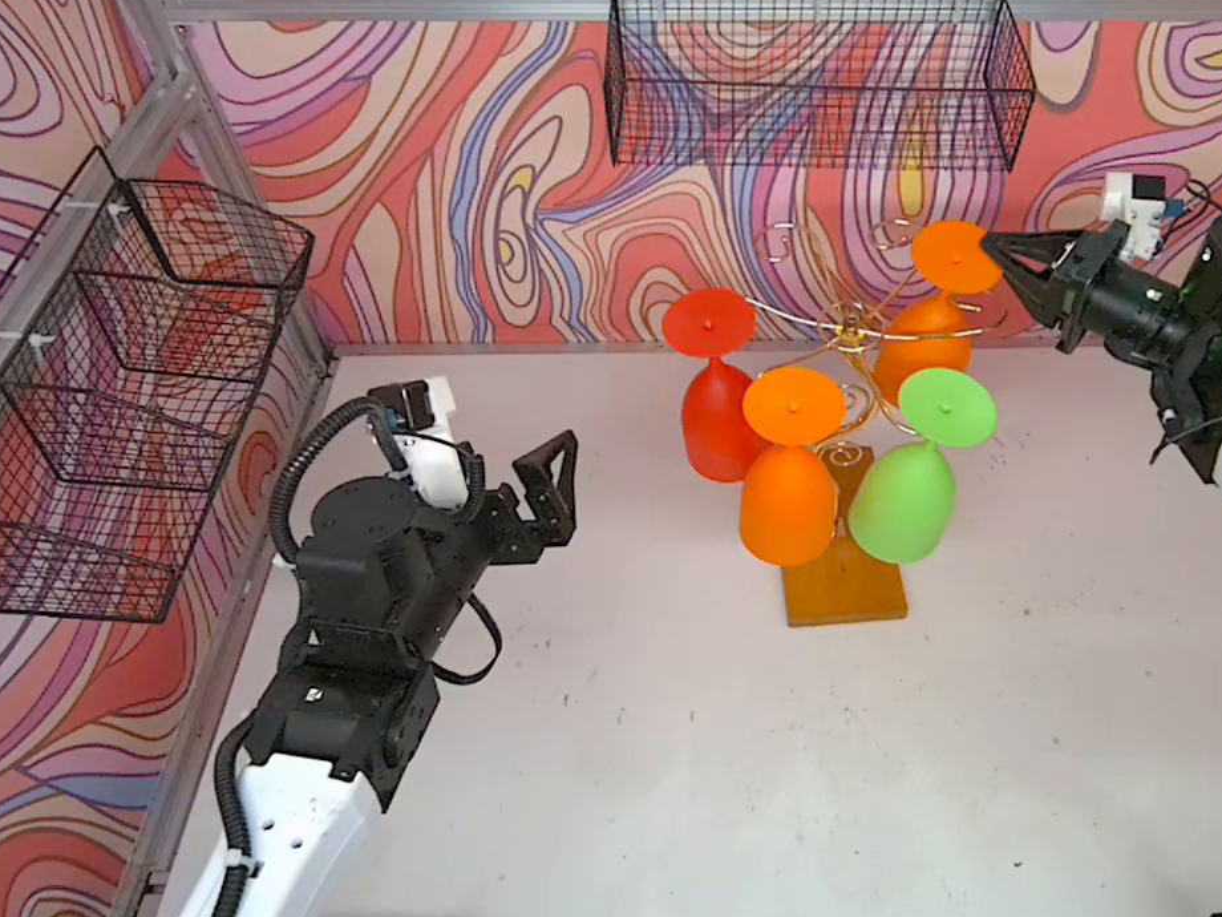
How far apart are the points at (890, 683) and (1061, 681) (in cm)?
17.0
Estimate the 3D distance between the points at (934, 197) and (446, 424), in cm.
70.9
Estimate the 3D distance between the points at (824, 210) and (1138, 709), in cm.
63.8
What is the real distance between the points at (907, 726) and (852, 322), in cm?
39.2
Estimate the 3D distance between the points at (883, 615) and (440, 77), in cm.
71.6
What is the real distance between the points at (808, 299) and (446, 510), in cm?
69.5
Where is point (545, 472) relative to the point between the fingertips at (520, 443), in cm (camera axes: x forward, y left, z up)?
-9.0, -3.7, -1.9
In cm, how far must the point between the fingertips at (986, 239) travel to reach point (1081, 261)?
9.9
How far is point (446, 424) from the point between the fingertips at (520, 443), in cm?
10.9
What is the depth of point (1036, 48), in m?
1.00
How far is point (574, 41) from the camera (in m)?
0.98
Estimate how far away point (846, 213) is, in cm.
115.4
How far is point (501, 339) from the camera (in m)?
1.27
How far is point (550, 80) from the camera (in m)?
1.01
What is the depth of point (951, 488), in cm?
80.8
